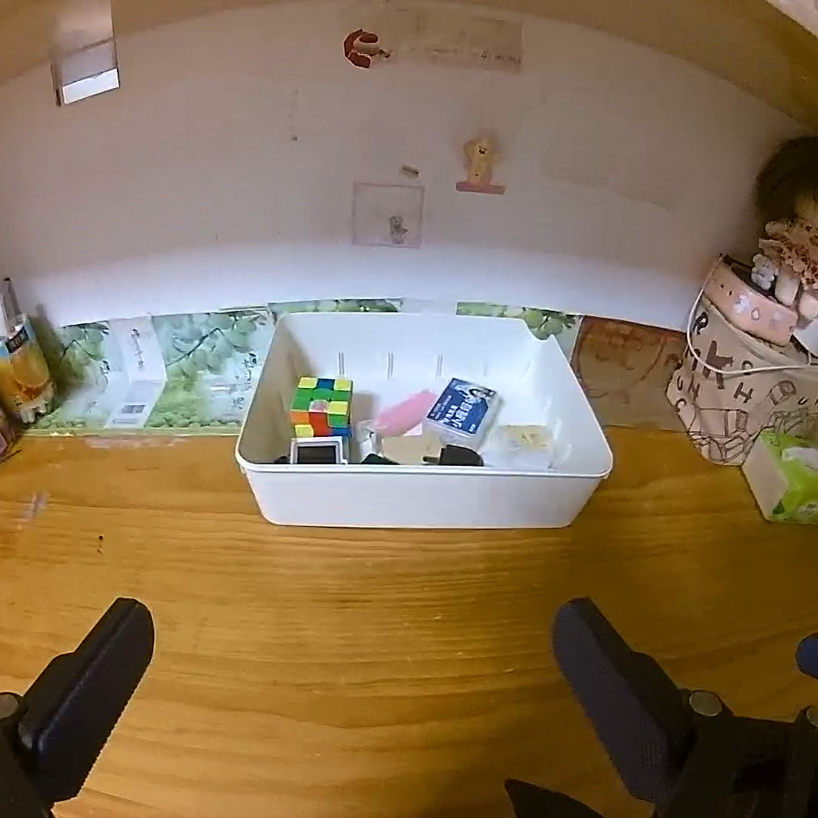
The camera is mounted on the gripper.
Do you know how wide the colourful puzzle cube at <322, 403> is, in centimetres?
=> The colourful puzzle cube at <322, 403>: about 5.7 cm.
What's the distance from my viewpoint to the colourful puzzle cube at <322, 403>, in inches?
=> About 18.2 in from the camera.
